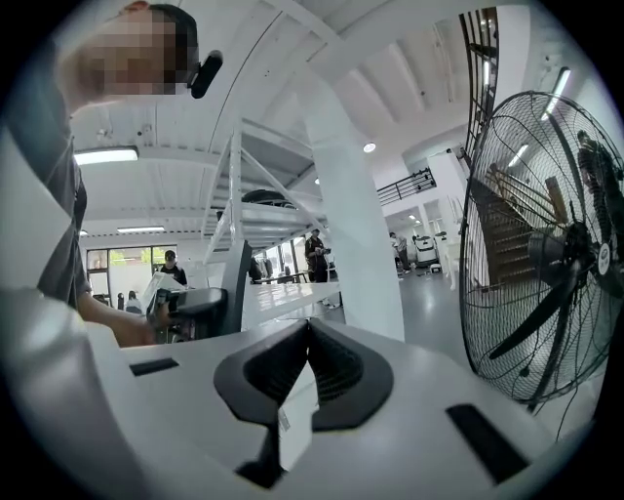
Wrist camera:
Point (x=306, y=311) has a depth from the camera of 284 cm.
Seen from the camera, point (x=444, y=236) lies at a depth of 345 cm.
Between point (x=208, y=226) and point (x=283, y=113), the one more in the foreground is point (x=283, y=113).
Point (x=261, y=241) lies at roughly 126 cm from the camera.
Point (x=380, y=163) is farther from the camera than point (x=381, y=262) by 468 cm.
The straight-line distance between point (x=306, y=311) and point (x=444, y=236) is 430 cm.
